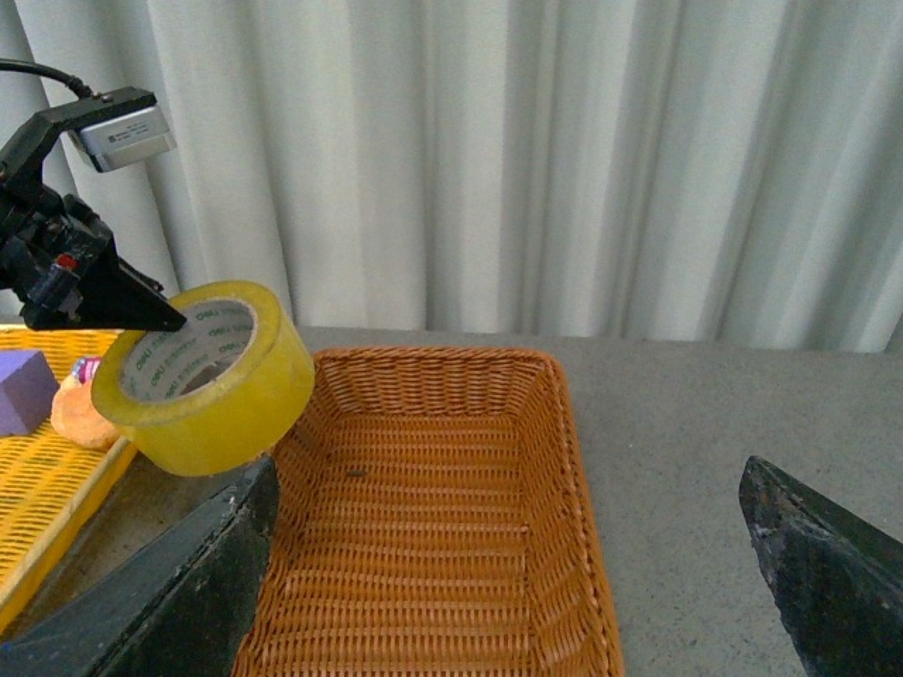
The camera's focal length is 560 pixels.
1. Estimate how much forward motion is left before the fingertips draw even with the tape near (x=208, y=394).
A. 0.16 m
B. 0.29 m
A
2. The brown basket near (x=438, y=550): left or right of the hand?
A. right
B. left
B
3. What advance is still needed to bring the fingertips level with the brown basket near (x=438, y=550)?
A. 0.42 m
B. 0.10 m
C. 0.20 m
C
4. How far to the left or right of where the gripper is pointing is the tape near (x=208, y=394)?
A. 0.13 m to the left
B. 0.13 m to the right
A
